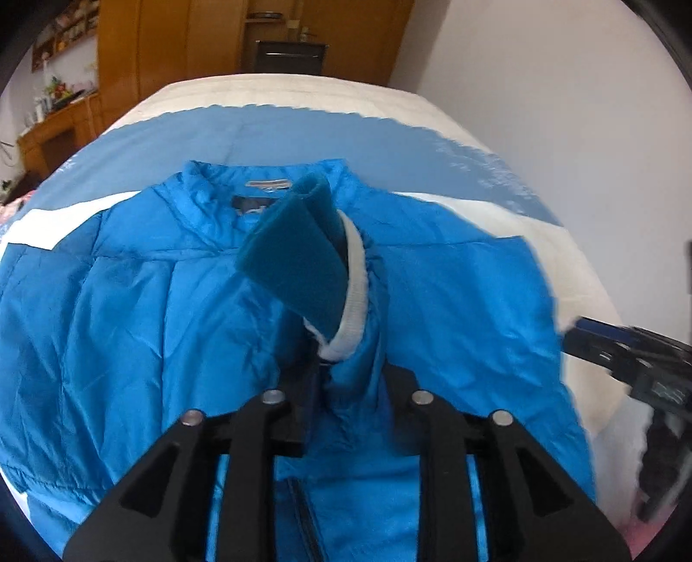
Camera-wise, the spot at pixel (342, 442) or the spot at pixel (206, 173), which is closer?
The spot at pixel (342, 442) is closer.

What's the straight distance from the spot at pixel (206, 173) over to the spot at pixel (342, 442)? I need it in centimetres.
Looks like 23.9 cm.

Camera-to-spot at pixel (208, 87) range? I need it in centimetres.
Estimated at 51.4 cm.

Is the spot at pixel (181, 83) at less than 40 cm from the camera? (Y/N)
N

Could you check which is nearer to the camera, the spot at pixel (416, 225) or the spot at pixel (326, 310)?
The nearer one is the spot at pixel (326, 310).

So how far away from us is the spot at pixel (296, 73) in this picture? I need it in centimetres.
Looks like 125.6 cm.

